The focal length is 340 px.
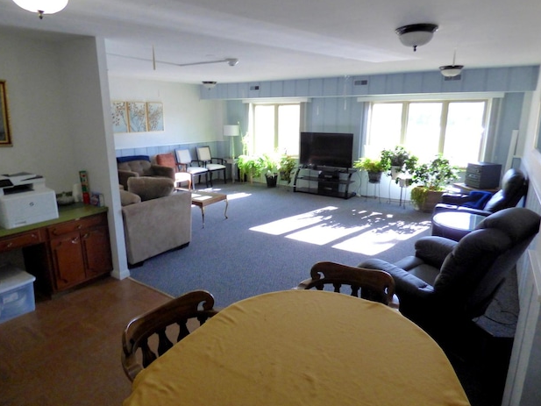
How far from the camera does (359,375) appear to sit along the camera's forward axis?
118 centimetres

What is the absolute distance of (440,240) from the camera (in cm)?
287

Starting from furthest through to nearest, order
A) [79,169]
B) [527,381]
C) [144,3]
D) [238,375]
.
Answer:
[79,169]
[144,3]
[527,381]
[238,375]

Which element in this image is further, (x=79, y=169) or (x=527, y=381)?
(x=79, y=169)

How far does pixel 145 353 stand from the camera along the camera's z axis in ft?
4.73

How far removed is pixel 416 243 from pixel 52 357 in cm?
300

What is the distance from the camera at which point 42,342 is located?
2590 millimetres

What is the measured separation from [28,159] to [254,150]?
5833mm

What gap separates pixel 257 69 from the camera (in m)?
5.44

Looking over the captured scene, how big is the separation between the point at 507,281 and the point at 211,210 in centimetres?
444

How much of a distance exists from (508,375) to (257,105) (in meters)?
7.63

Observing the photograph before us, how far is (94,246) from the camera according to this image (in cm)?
340

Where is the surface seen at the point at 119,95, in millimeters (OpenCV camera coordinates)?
(-2990, -2140, 6761)

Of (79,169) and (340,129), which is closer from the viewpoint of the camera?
(79,169)

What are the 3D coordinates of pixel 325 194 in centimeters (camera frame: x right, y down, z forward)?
(118, -19, 728)

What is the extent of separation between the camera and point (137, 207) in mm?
3735

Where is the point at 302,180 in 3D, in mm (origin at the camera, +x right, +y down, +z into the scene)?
(759, -535, 7987)

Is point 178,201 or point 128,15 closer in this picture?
point 128,15

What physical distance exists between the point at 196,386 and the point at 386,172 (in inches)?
236

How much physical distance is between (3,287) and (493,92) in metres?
6.72

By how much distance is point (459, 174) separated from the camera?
6.08 meters

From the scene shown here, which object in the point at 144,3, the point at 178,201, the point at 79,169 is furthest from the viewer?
the point at 178,201

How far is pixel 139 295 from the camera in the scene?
3.28 metres
